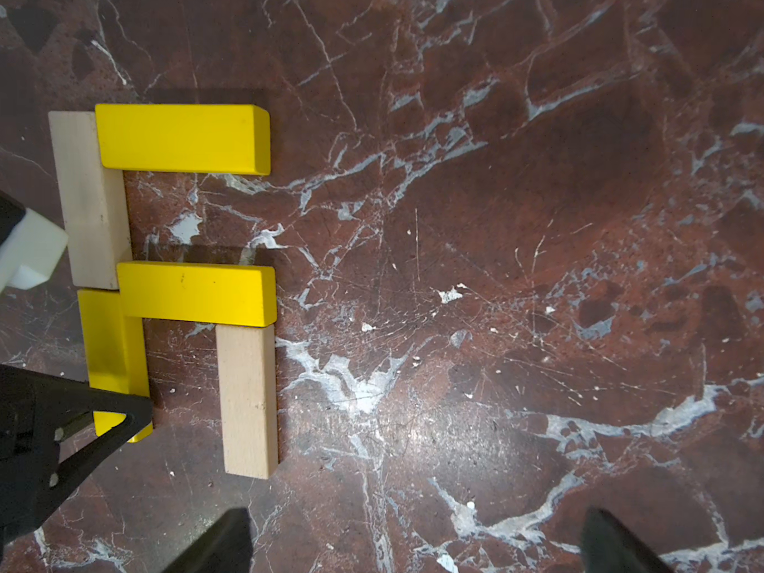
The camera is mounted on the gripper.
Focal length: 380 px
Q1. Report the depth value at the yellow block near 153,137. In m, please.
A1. Depth: 0.195 meters.

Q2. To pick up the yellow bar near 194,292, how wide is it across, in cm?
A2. About 3.1 centimeters, judging by the image.

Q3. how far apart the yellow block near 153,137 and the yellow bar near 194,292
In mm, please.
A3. Around 77 millimeters, point to point.

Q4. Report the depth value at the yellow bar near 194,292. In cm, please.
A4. I'd say 21.0 centimeters.

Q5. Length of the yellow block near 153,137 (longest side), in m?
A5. I make the yellow block near 153,137 about 0.094 meters.

